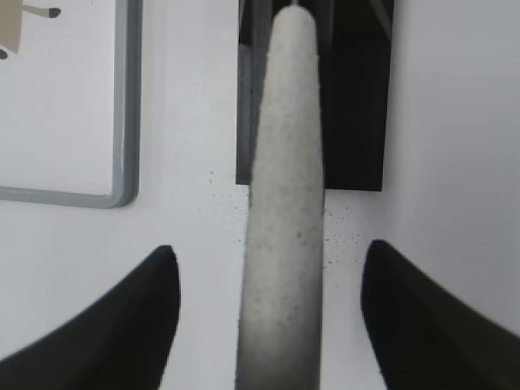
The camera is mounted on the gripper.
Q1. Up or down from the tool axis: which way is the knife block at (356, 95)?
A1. Up.

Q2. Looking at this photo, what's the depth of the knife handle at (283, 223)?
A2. Around 8.7cm.

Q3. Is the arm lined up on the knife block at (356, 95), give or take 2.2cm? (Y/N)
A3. N.

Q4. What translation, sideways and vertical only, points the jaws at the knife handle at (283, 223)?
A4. Right by 0.2cm, then up by 3.1cm.

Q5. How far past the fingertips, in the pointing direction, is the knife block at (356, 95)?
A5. Around 11.3cm.

